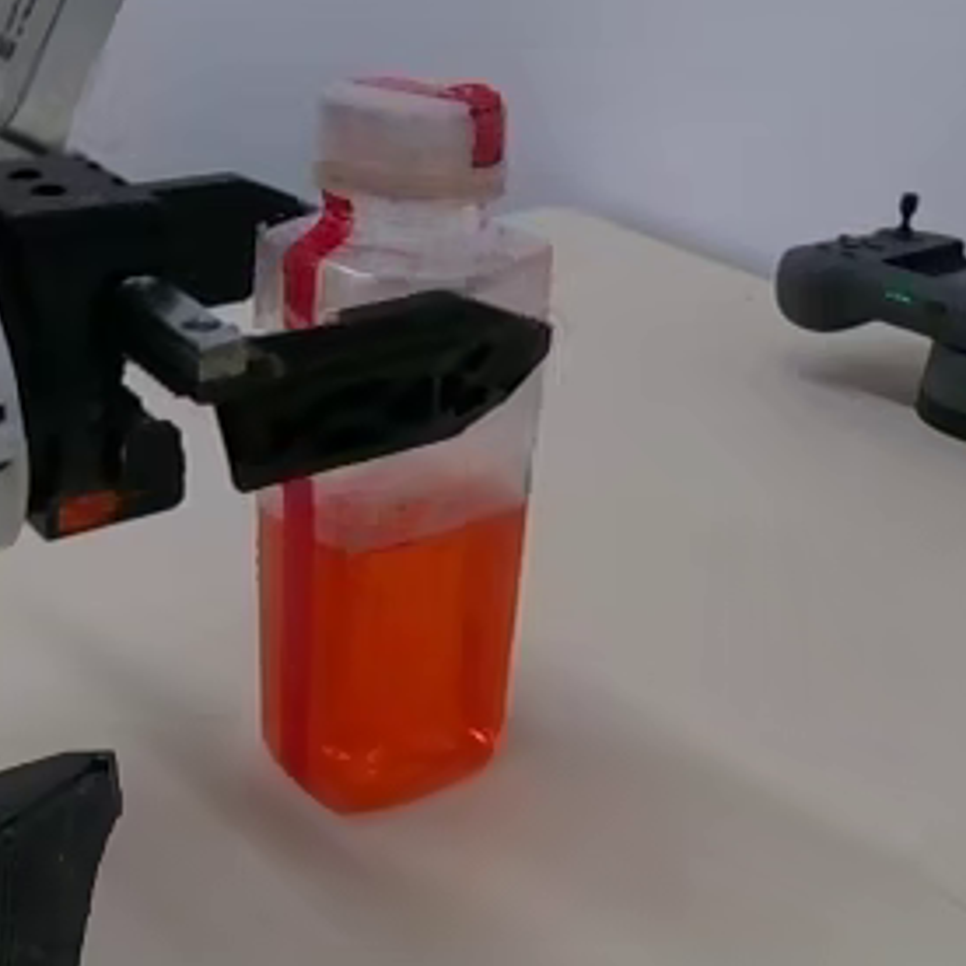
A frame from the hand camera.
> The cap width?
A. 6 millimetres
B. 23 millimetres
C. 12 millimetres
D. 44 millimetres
B
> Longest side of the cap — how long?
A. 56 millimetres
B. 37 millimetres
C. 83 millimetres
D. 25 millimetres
B
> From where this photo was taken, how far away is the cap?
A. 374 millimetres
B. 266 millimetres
B
